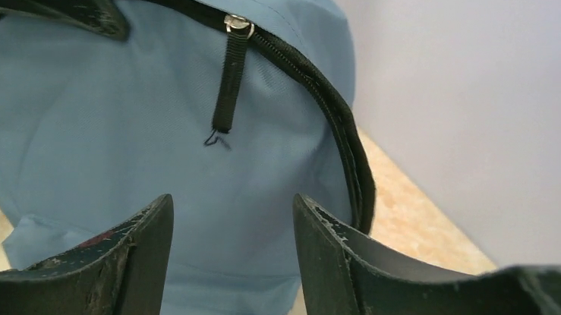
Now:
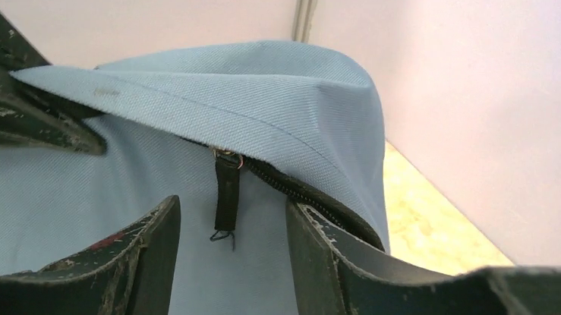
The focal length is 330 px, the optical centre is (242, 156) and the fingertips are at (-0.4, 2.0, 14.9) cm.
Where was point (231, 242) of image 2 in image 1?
[224, 145]
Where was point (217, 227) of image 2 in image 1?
[214, 127]
